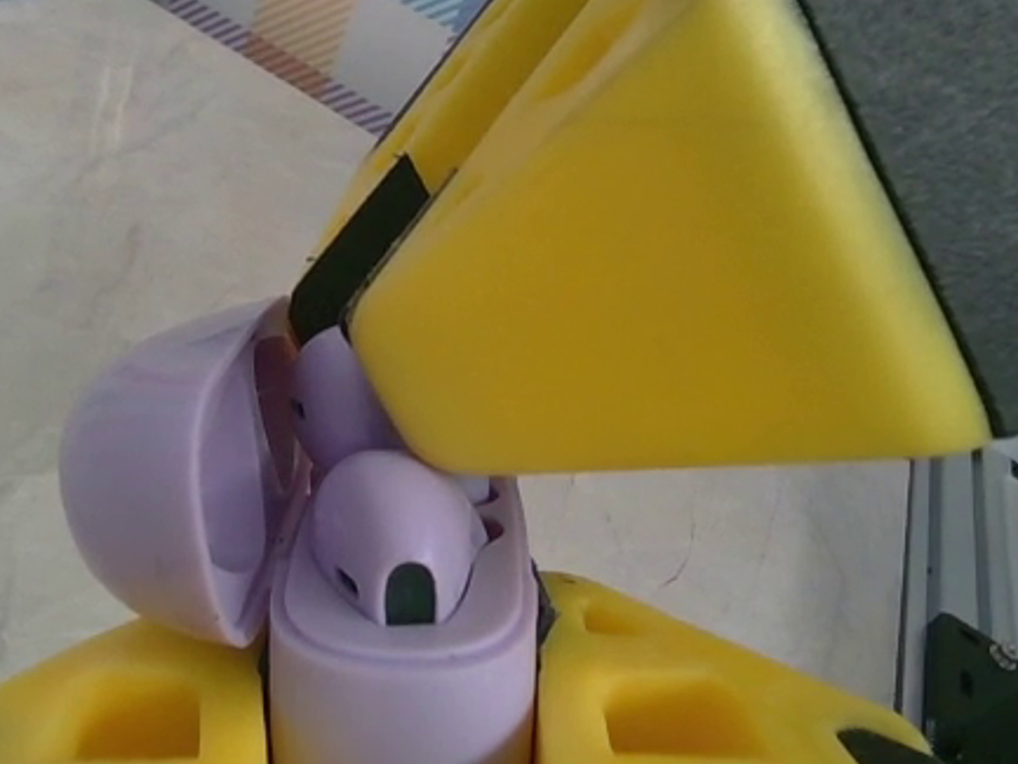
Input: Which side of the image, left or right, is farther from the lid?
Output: Right
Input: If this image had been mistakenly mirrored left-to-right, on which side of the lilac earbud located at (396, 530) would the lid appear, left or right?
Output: Right
